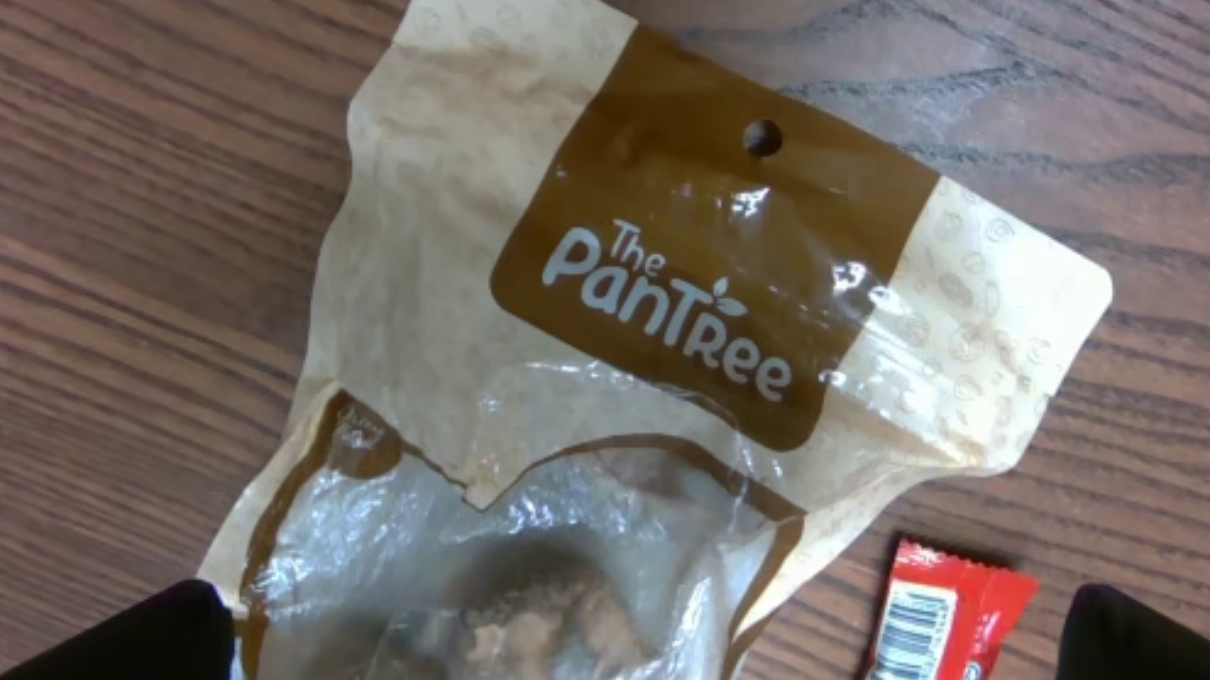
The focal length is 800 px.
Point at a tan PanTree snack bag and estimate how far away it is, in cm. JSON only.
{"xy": [685, 324], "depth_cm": 15.4}
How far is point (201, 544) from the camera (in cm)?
20.5
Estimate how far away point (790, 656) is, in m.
0.205
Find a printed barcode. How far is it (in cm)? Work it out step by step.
Pixel: (917, 612)
Opposite edges: (878, 636), (941, 652)
Size in the image = sqrt((941 - 878)**2 + (652 - 636)**2) = 65 px
Actual size ~ 1.5 cm
Distance = focal length * actual size / size in the image = 800 * 1.5 / 65 = 18.5 cm
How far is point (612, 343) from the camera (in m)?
0.153
